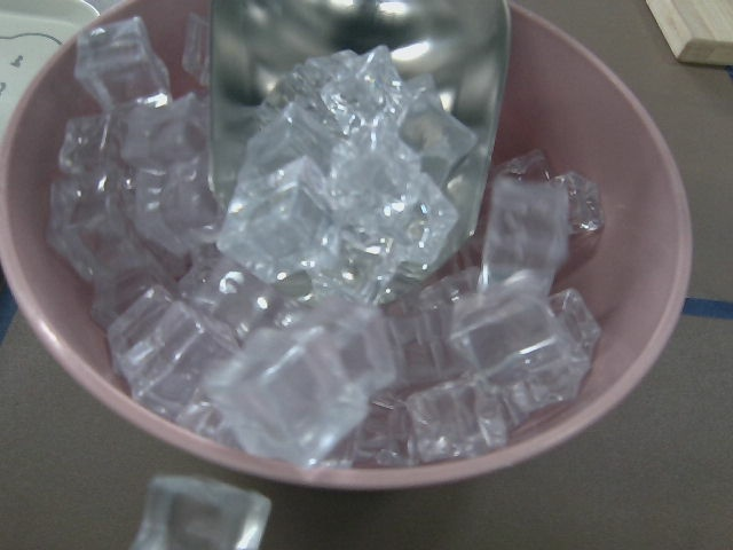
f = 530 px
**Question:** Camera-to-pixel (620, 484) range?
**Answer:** 8.4 in

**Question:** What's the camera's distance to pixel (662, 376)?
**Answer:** 9.5 in

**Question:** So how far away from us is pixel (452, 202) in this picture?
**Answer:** 7.4 in

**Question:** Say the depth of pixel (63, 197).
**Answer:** 6.3 in

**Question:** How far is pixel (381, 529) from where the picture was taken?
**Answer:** 7.6 in

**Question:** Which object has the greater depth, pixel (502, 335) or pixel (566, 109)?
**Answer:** Pixel (566, 109)

